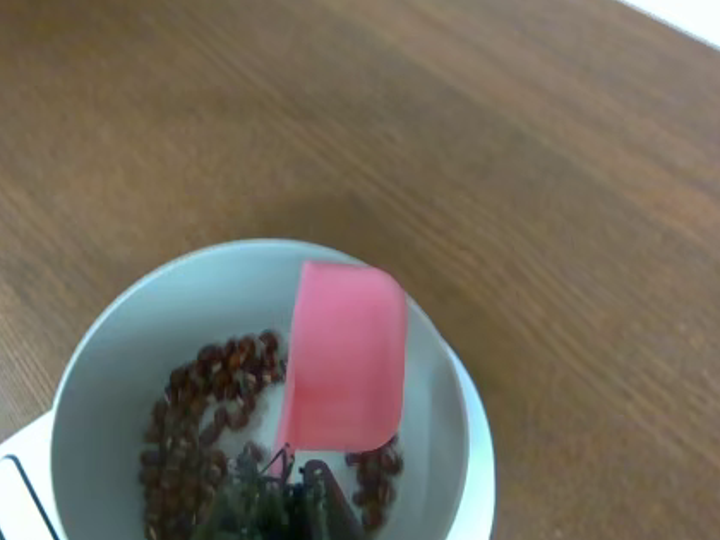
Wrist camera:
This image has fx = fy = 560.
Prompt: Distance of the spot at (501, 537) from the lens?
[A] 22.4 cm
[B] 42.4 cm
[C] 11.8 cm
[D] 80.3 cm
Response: [A]

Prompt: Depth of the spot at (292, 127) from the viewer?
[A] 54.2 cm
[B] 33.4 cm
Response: [B]

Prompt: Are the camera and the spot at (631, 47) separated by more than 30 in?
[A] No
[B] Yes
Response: [A]

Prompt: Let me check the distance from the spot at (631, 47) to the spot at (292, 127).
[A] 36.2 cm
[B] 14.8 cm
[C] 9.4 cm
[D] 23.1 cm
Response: [D]

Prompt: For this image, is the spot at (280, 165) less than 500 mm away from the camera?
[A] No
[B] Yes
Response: [B]

